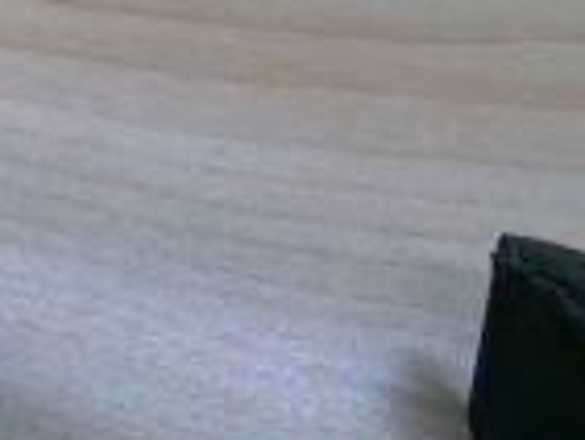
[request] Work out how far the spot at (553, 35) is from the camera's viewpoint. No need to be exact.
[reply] Roughly 15 centimetres from the viewpoint.
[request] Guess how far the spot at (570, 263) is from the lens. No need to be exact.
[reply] Roughly 9 centimetres.
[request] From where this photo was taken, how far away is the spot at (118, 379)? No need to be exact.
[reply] I'd say 10 centimetres.
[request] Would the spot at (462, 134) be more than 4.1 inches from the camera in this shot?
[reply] yes
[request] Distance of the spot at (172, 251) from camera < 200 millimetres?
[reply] yes
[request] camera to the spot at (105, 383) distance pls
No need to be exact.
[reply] It's roughly 10 centimetres from the lens.
